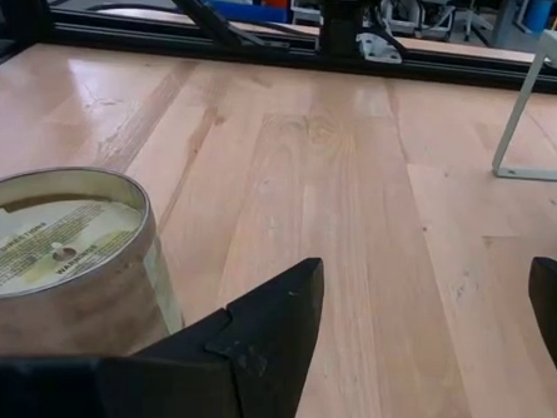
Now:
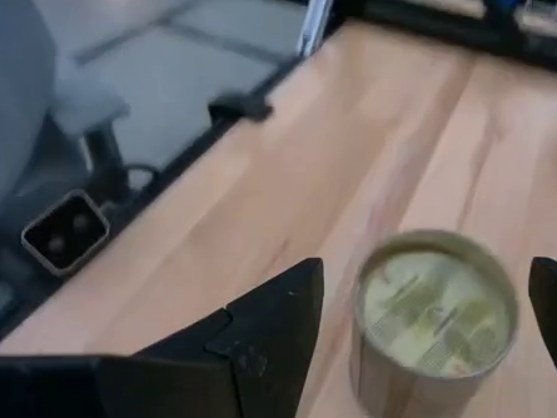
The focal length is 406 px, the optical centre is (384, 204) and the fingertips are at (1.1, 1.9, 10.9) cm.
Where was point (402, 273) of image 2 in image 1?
[18, 226]
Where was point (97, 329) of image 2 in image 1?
out of view
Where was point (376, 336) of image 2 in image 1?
out of view
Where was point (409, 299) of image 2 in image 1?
[26, 247]
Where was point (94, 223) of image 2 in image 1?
out of view
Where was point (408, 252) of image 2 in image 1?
[30, 205]
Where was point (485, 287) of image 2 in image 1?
[139, 217]
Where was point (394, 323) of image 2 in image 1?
[0, 272]
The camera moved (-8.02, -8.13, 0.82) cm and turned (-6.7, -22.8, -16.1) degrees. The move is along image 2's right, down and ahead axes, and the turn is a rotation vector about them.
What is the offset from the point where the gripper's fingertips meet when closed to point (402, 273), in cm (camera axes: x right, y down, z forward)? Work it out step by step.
In image 1: (18, 226)
Lens distortion: small
With the camera's turn undone = (18, 226) rotated by (6.7, 22.8, 16.1) degrees = (250, 117)
Disparity in y = 117 − 273 = -156 px
Pixels from centre = 117 − 204 = -87 px
Depth = (focal length × move down − pixels from centre × move ahead) ÷ disparity = (406 × (-8.13) − (-87) × 0.82) ÷ (-156) = (-3300.78 − (-71.34)) ÷ (-156) = -3229.44 ÷ (-156) = 20.7 cm
Right of the camera = (x − centre x) × depth ÷ focal length = (402 − 384) × 20.7 ÷ 406 = 0.9 cm
Down from the camera = (y − centre y) × depth ÷ focal length = (273 − 204) × 20.7 ÷ 406 = 3.5 cm
From the fingertips = (right, down, depth) − fingertips = (0.9, 3.5, 20.7) − (1.1, 1.9, 10.9) = (-0.2, 1.6, 9.8) cm
Between the fingers? no
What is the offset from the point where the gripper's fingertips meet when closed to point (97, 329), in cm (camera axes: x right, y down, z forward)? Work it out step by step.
In image 1: out of view, so can't triangulate
Depth by eye ≈ 24.6 cm
Right of the camera ≈ -17.7 cm
Down from the camera ≈ 7.7 cm
From the fingertips = (right, down, depth) − fingertips = (-17.7, 7.7, 24.6) − (1.1, 1.9, 10.9) = (-18.8, 5.8, 13.7) cm
Between the fingers? no
